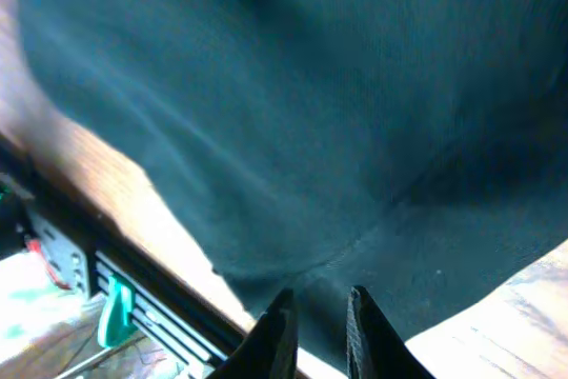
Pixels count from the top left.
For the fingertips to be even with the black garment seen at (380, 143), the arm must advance 2.6 inches.
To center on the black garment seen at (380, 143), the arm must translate right.
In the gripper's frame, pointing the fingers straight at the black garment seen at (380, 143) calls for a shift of 0.9 inches right and 1.1 inches up.
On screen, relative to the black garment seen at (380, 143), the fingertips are lower.
